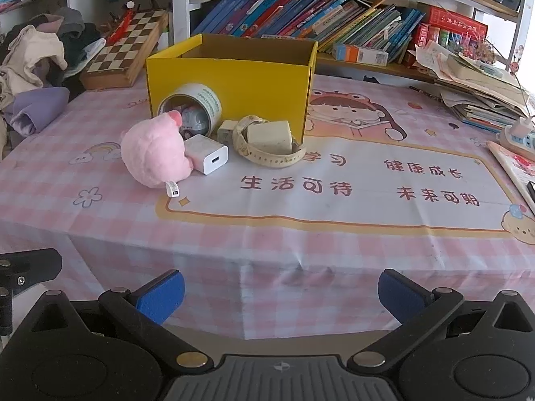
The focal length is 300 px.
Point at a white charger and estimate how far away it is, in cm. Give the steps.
Location: (208, 157)
Endpoints: (191, 160), (220, 143)
Size in pixels = sqrt((220 - 191)^2 + (160 - 143)^2) = 34 px
True size: about 4.2 cm
Distance = focal length * true size / size in pixels = 300 * 4.2 / 34 = 37.1 cm
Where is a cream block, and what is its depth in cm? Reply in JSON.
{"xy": [270, 135], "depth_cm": 37.0}
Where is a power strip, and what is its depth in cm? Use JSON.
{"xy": [527, 141], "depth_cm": 48.4}
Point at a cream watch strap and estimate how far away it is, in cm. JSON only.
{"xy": [270, 156], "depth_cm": 36.9}
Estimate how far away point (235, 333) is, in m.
0.369
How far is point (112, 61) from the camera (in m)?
0.579
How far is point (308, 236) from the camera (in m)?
0.301
